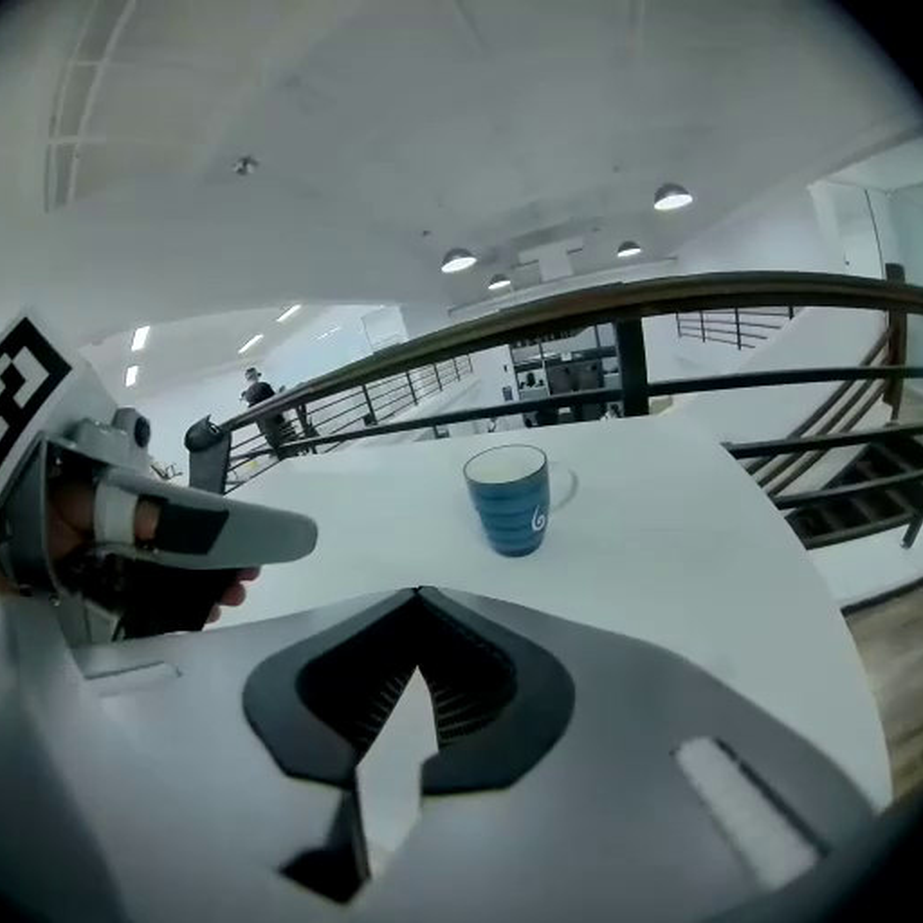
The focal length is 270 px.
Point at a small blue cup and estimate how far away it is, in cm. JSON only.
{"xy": [502, 473], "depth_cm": 25.1}
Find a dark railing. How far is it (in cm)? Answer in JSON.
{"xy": [622, 305], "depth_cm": 45.0}
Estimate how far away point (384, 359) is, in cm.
76.9
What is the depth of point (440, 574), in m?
0.267
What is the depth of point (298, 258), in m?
2.560
